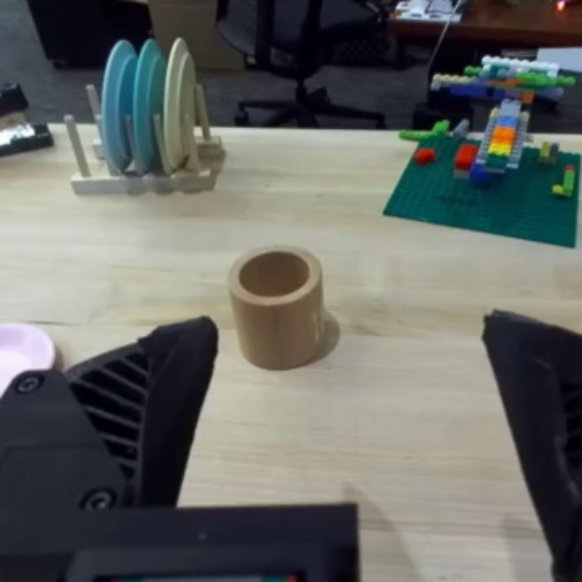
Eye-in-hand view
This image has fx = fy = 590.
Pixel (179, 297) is 0 centimeters above the table.
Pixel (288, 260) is 5 centimeters above the table.
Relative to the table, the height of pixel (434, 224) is 0 centimeters.
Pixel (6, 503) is 20 centimeters above the table.
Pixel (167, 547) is 21 centimeters above the table.
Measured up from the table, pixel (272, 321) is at 4 centimeters.
